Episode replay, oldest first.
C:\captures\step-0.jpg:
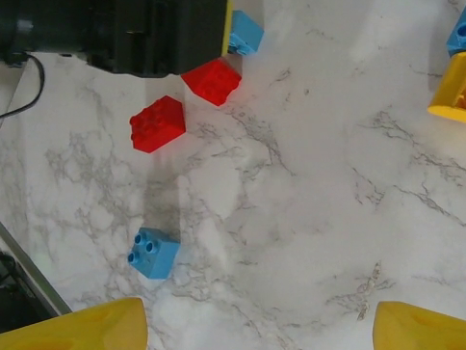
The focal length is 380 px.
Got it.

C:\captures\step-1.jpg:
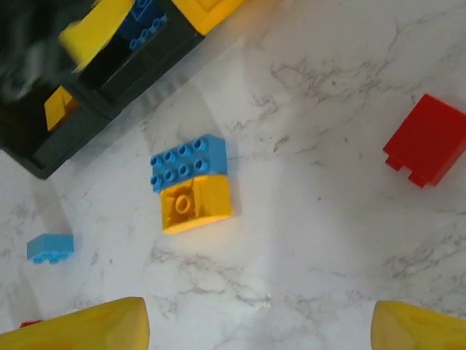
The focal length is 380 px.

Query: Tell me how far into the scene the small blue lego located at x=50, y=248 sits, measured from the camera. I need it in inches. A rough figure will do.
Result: about 15in
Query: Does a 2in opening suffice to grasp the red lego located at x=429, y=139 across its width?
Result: yes
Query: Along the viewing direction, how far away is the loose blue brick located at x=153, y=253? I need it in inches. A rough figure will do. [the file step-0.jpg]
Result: about 12in
